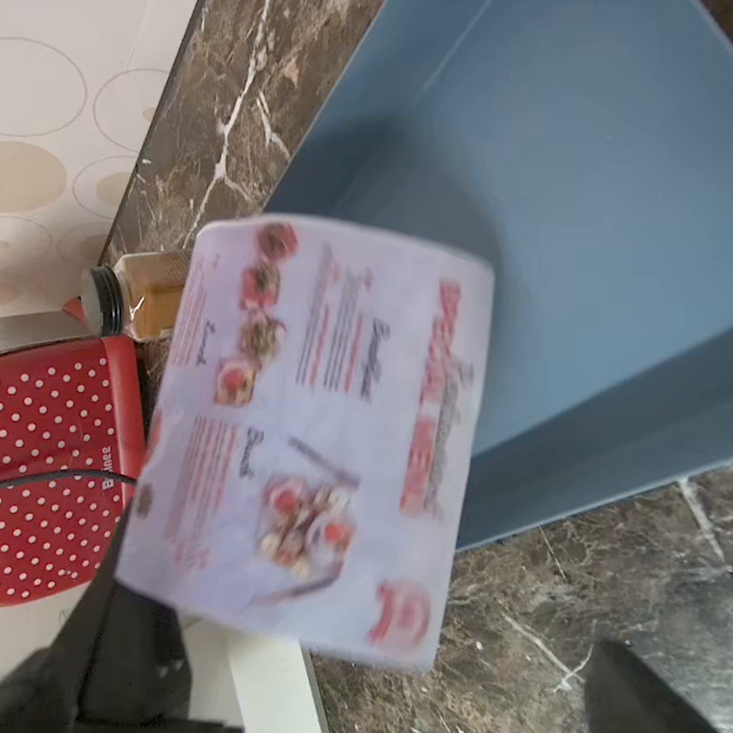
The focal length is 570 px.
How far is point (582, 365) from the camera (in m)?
0.220
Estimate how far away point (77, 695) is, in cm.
20.2
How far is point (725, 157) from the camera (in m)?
0.173
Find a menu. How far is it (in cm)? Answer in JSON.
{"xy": [311, 444], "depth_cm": 20.5}
